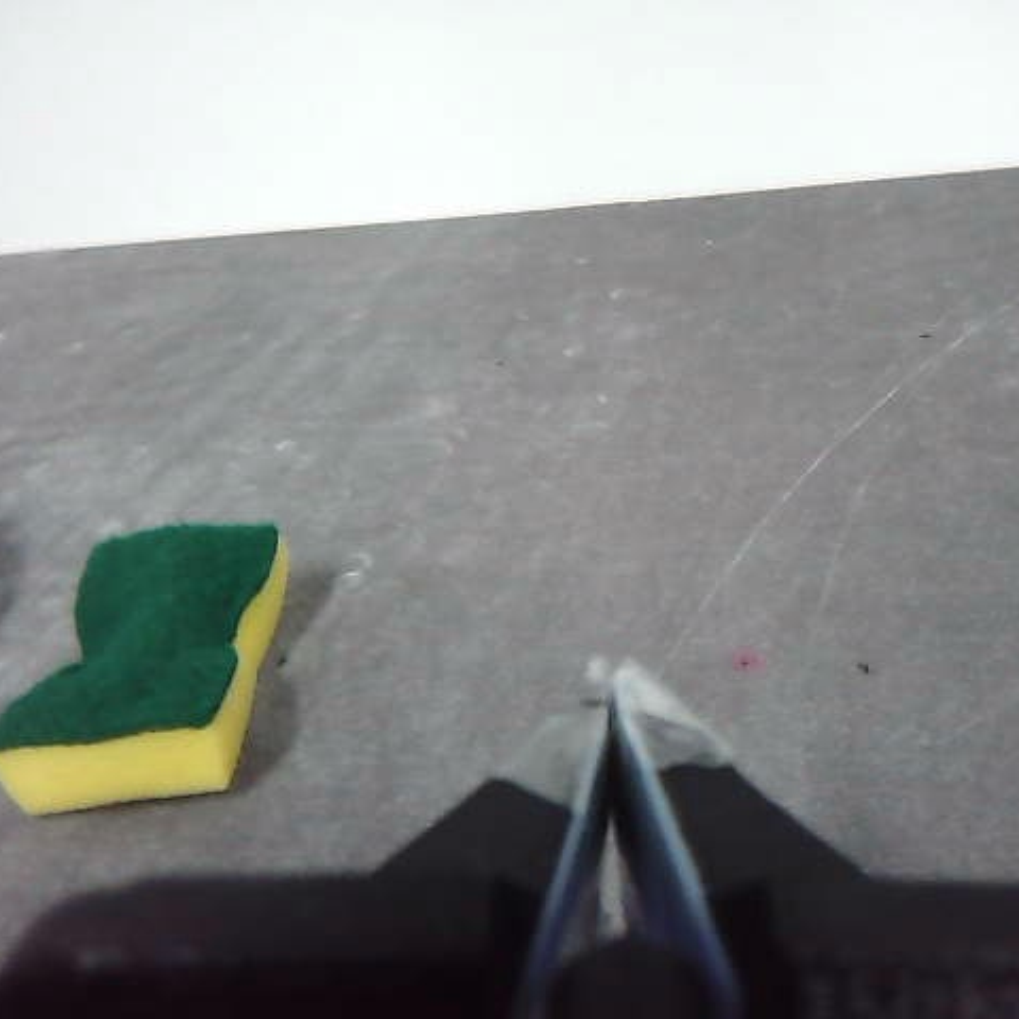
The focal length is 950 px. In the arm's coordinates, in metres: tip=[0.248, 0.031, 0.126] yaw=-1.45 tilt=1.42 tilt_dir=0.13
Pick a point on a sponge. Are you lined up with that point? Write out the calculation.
Sponge: at (141, 720)
Spot straight below the gripper: below the picture
Offset right in the picture ≈ -0.136 m
Offset up in the picture ≈ 0.100 m
Picture right, in the arm's axes = (cos(yaw), sin(yaw)) = (cos(-1.45), sin(-1.45)) = (0.121, -0.993)
Picture up, in the arm's axes = (-sin(yaw), cos(yaw)) = (0.993, 0.121)
Move = offset right × picture right + offset up × picture up = -0.136 × (0.121, -0.993) + 0.100 × (0.993, 0.121) = (0.083, 0.147) m
New position = tip + move = (0.248, 0.031) + (0.083, 0.147) = (0.331, 0.178) m
Length of the move = √(0.083² + 0.147²) = 0.169 m
Lined up (within 0.02 m)? 0.169 ≥ 0.02, so no
